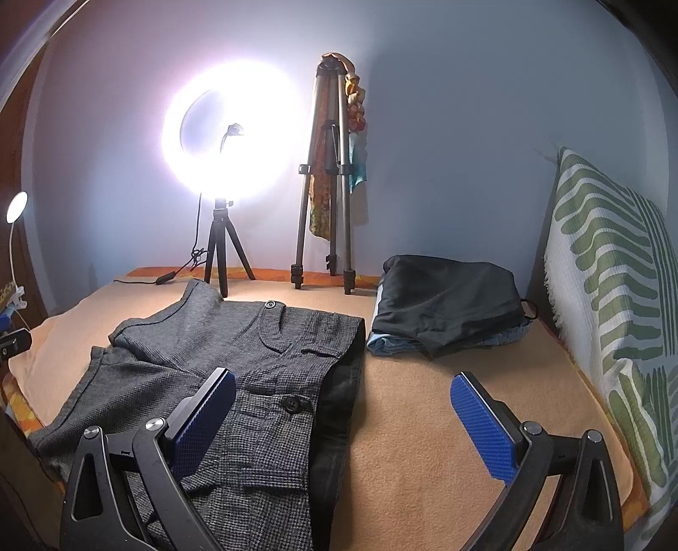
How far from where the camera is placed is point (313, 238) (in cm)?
60.8

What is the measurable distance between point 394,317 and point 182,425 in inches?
13.11

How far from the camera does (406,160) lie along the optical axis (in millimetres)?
504

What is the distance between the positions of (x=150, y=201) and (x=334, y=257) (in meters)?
0.59

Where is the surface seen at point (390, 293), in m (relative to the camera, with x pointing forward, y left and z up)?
(0.408, -0.078, 0.001)

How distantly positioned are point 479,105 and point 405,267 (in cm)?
42.9

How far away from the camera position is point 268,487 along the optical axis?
6.16 inches

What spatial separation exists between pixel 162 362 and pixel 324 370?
0.715 ft

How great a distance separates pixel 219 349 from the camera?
1.072ft

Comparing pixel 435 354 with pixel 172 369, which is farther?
pixel 435 354

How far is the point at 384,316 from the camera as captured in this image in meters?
0.38

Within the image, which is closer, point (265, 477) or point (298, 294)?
point (265, 477)

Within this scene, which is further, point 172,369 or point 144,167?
point 144,167

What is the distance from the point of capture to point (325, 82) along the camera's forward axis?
0.38 m

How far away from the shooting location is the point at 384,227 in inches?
22.72

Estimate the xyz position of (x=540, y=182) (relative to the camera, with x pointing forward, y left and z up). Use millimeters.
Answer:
(466, -495, 276)

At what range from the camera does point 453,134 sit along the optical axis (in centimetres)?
46.0

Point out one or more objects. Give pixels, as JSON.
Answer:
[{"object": "green-patterned pillow", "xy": [610, 305]}]
